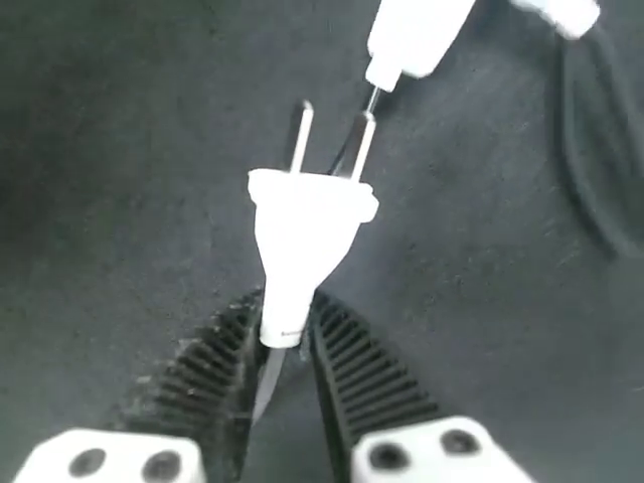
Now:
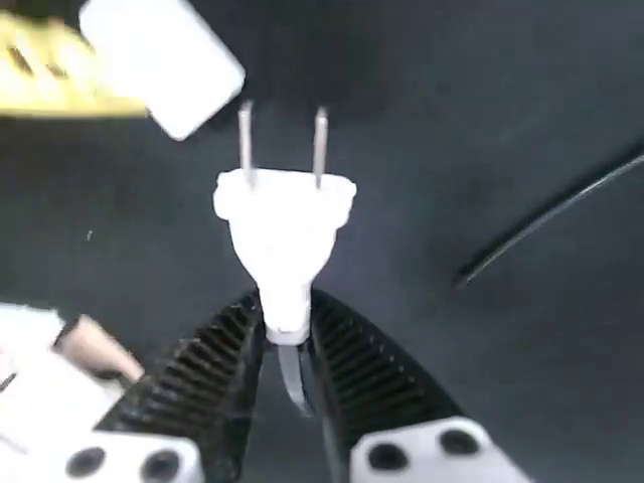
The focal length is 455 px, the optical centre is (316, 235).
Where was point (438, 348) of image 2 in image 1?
[277, 446]
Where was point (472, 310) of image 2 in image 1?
[285, 396]
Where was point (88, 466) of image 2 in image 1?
on the gripper
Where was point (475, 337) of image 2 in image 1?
[306, 421]
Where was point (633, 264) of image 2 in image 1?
[404, 295]
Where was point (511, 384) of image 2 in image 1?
hidden
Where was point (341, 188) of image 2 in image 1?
moved
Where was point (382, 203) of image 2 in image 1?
[135, 332]
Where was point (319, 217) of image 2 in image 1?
moved
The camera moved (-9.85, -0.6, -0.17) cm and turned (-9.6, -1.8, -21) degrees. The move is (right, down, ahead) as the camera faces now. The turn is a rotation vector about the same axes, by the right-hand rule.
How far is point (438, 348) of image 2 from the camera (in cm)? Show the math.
In image 1: (277, 446)
Lens distortion: small
Without the rotation = (277, 446) rotated by (9.6, 1.8, 21) degrees = (238, 337)
Shift in x = 238 - 438 = -200 px
Pixels from centre = 238 - 316 = -78 px
Depth = (focal length × move right - pixels from centre × move ahead) / shift = (455 × (-9.85) - (-78) × (-0.17)) / (-200) = (-4481.75 - 13.26) / (-200) = -4495.01 / (-200) = 22.5 cm
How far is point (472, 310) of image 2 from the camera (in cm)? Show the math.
In image 1: (285, 396)
Lens distortion: small
Without the rotation = (285, 396) rotated by (9.6, 1.8, 21) degrees = (260, 298)
Shift in x = 260 - 472 = -212 px
Pixels from centre = 260 - 316 = -56 px
Depth = (focal length × move right - pixels from centre × move ahead) / shift = (455 × (-9.85) - (-56) × (-0.17)) / (-212) = (-4481.75 - 9.52) / (-212) = -4491.27 / (-212) = 21.2 cm
